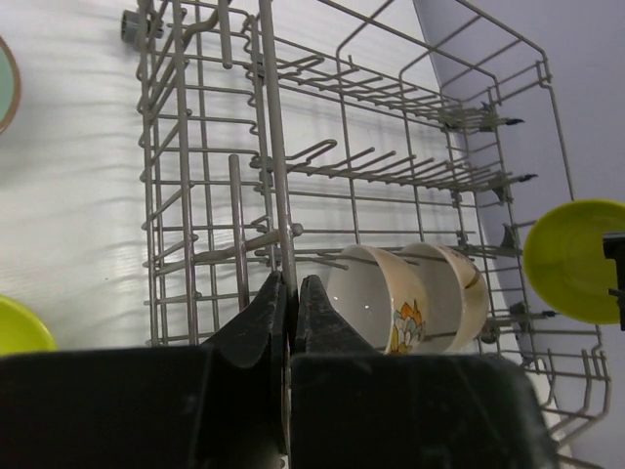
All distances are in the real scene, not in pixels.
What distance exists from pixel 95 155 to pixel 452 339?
13.52 inches

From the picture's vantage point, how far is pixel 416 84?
576 millimetres

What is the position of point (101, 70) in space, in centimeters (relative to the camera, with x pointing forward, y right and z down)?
(33.1, -18.8, -14.8)

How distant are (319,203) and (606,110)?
0.420 m

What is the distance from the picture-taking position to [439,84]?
2.035 ft

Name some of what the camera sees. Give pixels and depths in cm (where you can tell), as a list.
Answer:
- plain cream bowl (459, 293): 35.2 cm
- dish rack (273, 146)
- flower-printed bowl (376, 293): 34.9 cm

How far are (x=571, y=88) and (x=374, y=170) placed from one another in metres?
0.335

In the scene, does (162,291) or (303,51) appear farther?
(303,51)

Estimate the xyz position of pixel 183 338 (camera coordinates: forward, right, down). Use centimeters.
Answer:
(31.5, -10.9, 8.2)

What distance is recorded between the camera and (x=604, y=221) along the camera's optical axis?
336 mm

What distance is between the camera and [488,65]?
2.006 feet

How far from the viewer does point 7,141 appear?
283mm

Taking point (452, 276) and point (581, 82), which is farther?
point (581, 82)

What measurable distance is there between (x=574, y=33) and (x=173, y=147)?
21.97 inches

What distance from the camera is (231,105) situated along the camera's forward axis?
0.386m

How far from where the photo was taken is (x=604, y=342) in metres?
0.556

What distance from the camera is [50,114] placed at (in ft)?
0.993
